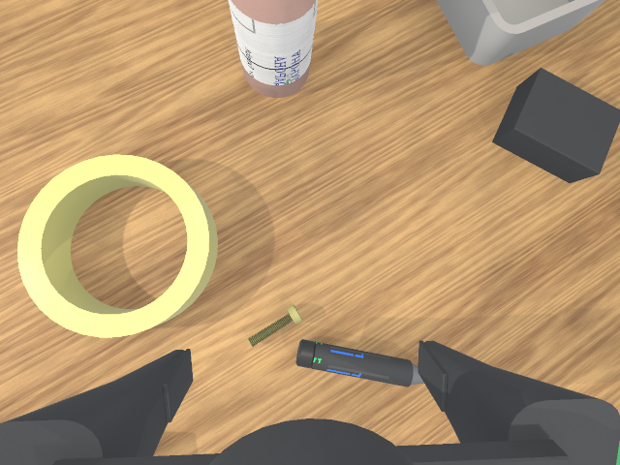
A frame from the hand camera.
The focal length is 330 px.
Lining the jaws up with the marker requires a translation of 0.030m right and 0.028m down.
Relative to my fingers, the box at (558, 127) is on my right.
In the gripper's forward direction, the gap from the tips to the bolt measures 0.053m.
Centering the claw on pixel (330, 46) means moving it 0.019m right and 0.168m up.
